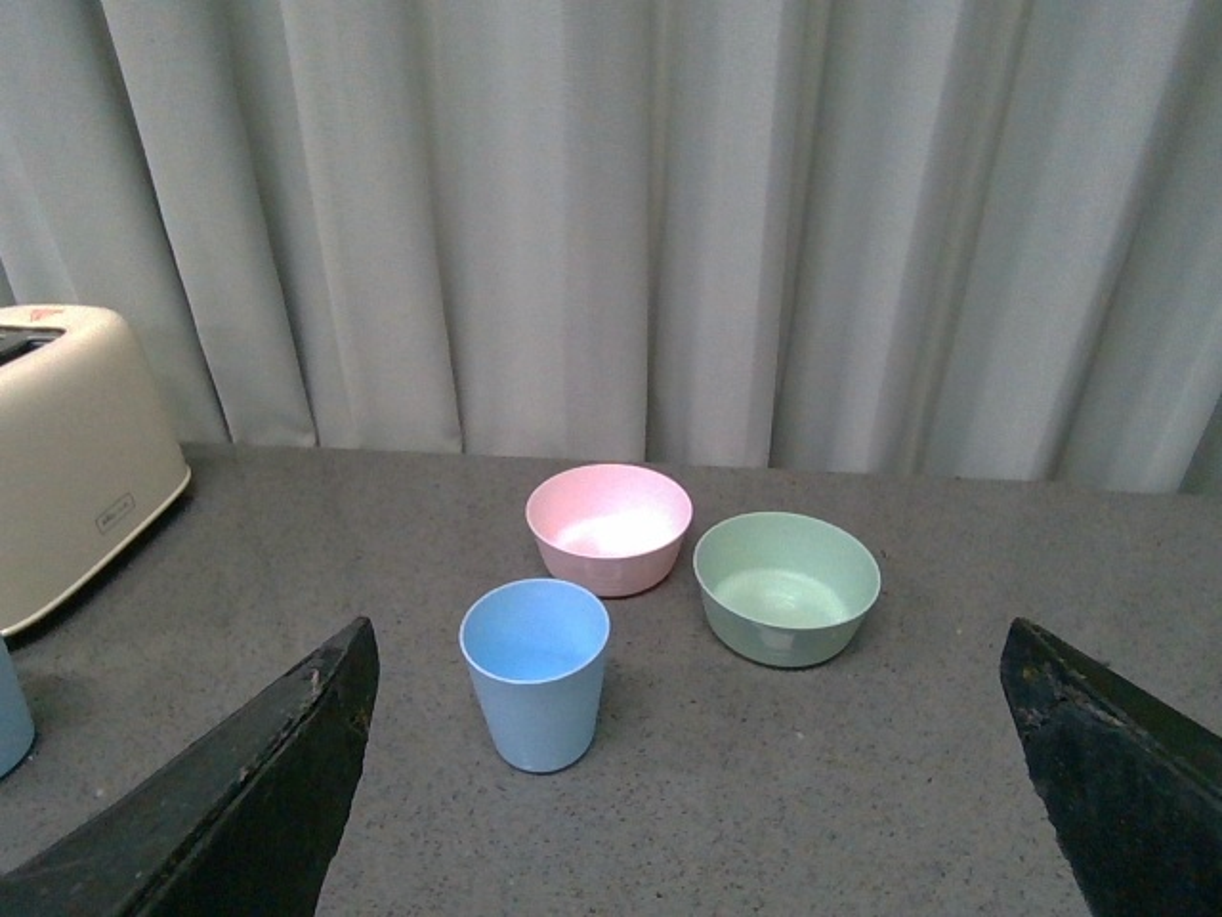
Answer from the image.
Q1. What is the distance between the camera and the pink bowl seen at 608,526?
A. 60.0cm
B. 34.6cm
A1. A

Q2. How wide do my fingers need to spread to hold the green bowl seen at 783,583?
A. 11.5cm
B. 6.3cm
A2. A

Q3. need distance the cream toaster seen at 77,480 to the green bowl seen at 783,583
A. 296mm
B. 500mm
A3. B

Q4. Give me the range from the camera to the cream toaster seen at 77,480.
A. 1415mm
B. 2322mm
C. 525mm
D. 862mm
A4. C

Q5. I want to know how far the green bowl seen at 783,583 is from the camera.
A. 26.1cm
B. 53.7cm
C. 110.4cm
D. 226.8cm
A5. B

